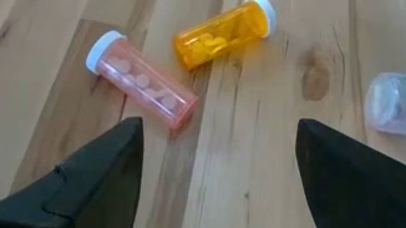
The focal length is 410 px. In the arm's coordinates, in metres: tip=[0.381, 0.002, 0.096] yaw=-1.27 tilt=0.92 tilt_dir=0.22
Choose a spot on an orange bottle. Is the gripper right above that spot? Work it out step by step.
Orange bottle: pixel (222, 36)
Going straight down, the gripper lands at: (188, 226)
Gap right in the picture ≈ 0.019 m
Gap up in the picture ≈ 0.109 m
Picture right, in the arm's axes = (cos(yaw), sin(yaw)) = (cos(-1.27), sin(-1.27)) = (0.296, -0.955)
Picture up, in the arm's axes = (-sin(yaw), cos(yaw)) = (0.955, 0.296)
Move = gap right · picture right + gap up · picture up = 0.019 · (0.296, -0.955) + 0.109 · (0.955, 0.296) = (0.110, 0.014) m
Goal = tip + move = (0.381, 0.002) + (0.110, 0.014) = (0.491, 0.016) m
Distance to move = √(0.110² + 0.014²) = 0.111 m
Lined up (within 0.02 m)? 0.111 ≥ 0.02, so no
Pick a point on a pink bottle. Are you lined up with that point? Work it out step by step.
Pink bottle: pixel (144, 85)
Going straight down, the gripper lands at: (188, 226)
Gap right in the picture ≈ -0.027 m
Gap up in the picture ≈ 0.072 m
Picture right, in the arm's axes = (cos(yaw), sin(yaw)) = (cos(-1.27), sin(-1.27)) = (0.296, -0.955)
Picture up, in the arm's axes = (-sin(yaw), cos(yaw)) = (0.955, 0.296)
Move = gap right · picture right + gap up · picture up = -0.027 · (0.296, -0.955) + 0.072 · (0.955, 0.296) = (0.061, 0.047) m
Goal = tip + move = (0.381, 0.002) + (0.061, 0.047) = (0.442, 0.049) m
Distance to move = √(0.061² + 0.047²) = 0.077 m
Lined up (within 0.02 m)? 0.077 ≥ 0.02, so no
